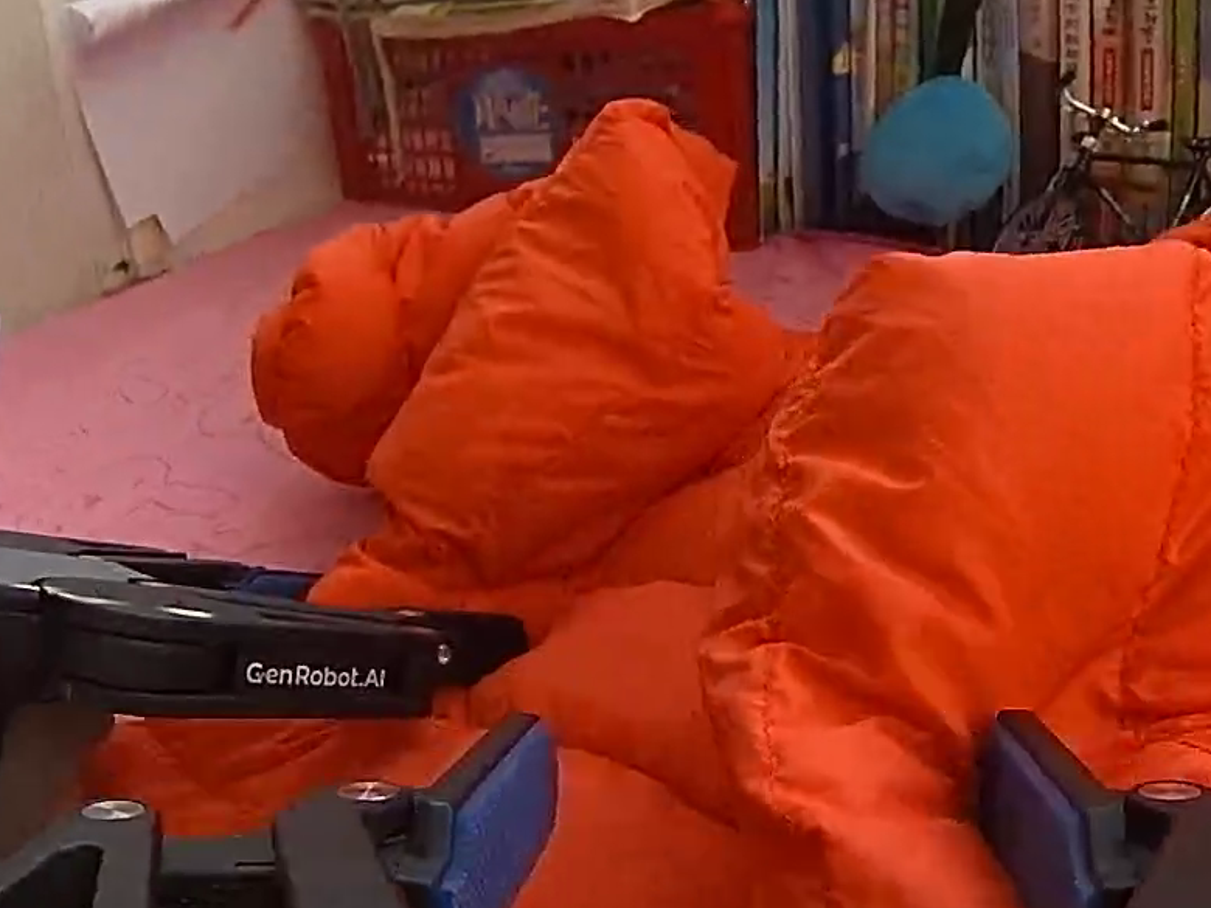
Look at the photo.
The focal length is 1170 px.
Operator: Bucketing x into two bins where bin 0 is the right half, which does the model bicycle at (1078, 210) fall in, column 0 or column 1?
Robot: Column 0.
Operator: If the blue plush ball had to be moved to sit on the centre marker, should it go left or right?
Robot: Left.
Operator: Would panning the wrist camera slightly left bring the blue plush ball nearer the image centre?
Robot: No.
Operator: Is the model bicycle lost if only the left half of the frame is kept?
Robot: Yes.
